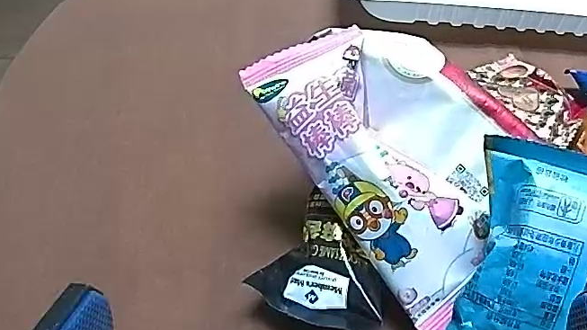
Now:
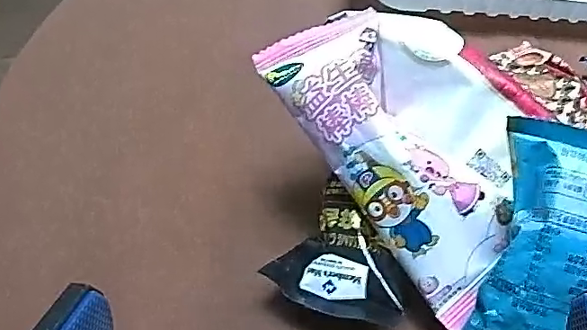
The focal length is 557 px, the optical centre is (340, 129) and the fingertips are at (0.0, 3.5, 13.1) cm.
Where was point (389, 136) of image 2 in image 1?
[370, 152]
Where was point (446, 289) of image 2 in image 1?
[424, 301]
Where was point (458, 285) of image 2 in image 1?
[436, 297]
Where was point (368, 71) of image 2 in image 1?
[350, 89]
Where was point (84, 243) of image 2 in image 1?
[78, 250]
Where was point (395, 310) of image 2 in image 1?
[375, 320]
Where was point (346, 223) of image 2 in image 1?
[328, 235]
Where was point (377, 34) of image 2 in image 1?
[361, 52]
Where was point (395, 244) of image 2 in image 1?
[375, 256]
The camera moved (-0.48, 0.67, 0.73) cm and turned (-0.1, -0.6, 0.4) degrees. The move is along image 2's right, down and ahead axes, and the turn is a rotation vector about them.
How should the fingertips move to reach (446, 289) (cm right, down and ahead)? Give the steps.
Same point in image 1: (424, 301)
Lens distortion: small
With the camera's turn undone = (424, 301) rotated by (0.1, 0.6, -0.4) degrees = (431, 300)
Shift in x = 431 - 446 = -15 px
Pixels from centre = 431 - 340 = 91 px
Depth = (focal length * move right - pixels from centre * move ahead) / shift = (557 * (-0.48) - 91 * 0.73) / (-15) = (-267.36 - 66.43) / (-15) = -333.79 / (-15) = 22.3 cm
Right of the camera: about 4.4 cm
Down from the camera: about 6.7 cm
Offset = (right, down, depth) - fingertips = (4.4, 6.7, 22.3) - (0.0, 3.5, 13.1) = (4.4, 3.2, 9.2) cm
Is that point where the fingertips would close? no
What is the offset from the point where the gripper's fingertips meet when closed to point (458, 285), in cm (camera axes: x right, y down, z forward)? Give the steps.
Same point in image 1: (436, 297)
Lens distortion: too large to triangulate
Estimated depth: about 22.6 cm
Right of the camera: about 5.0 cm
Down from the camera: about 6.6 cm
Offset = (right, down, depth) - fingertips = (5.0, 6.6, 22.6) - (0.0, 3.5, 13.1) = (5.0, 3.1, 9.5) cm
Is that point where the fingertips would close? no
